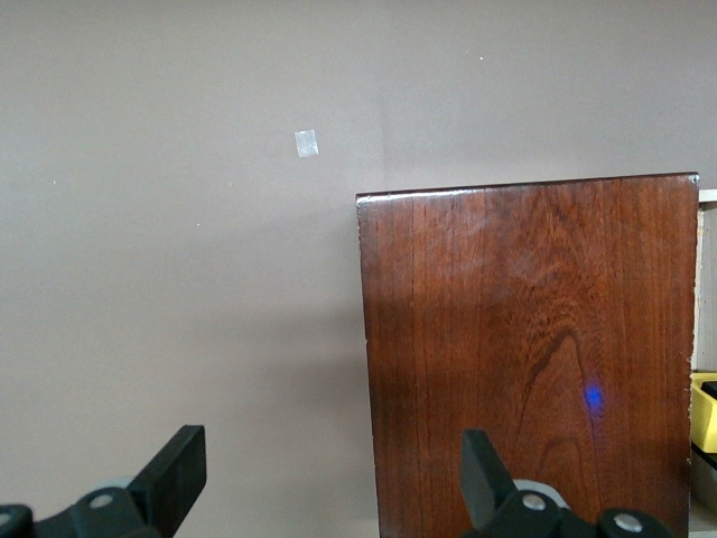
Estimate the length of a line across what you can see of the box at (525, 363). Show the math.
Physical size ~ 25.2 cm
Opposite edges: (368, 372), (690, 354)
Apparent size = sqrt((690 - 368)**2 + (372 - 354)**2) = 323 px
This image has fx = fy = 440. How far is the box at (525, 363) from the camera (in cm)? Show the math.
Distance = focal length * physical size / apparent size = 440 * 25.2 / 323 = 34.3 cm
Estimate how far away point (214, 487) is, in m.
0.578
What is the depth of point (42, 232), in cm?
53.6
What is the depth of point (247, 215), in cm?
53.1
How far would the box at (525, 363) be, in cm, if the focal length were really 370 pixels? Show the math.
Distance = focal length * physical size / apparent size = 370 * 25.2 / 323 = 28.9 cm
